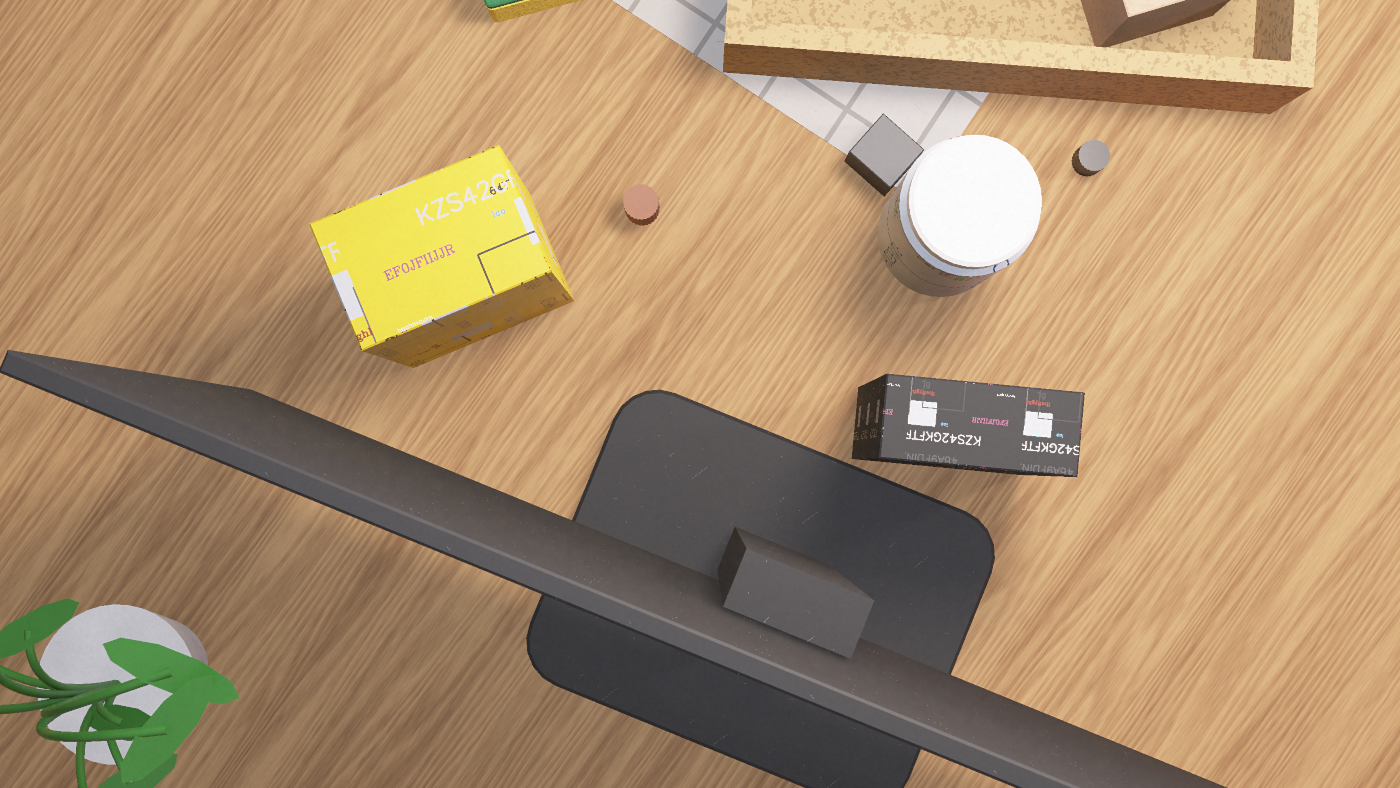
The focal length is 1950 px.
the box seen at column 442, row 261 z-depth: 0.90 m
distance from camera to the cap seen at column 641, row 204: 1.04 m
point-to-point distance the cap seen at column 641, row 204–the block seen at column 883, row 155: 0.13 m
lens-to-point column 1151, row 702 distance: 1.06 m
closer to camera (point column 245, row 169 vs point column 991, row 415): point column 991, row 415
dist point column 251, row 463 to the box seen at column 442, row 261: 0.28 m
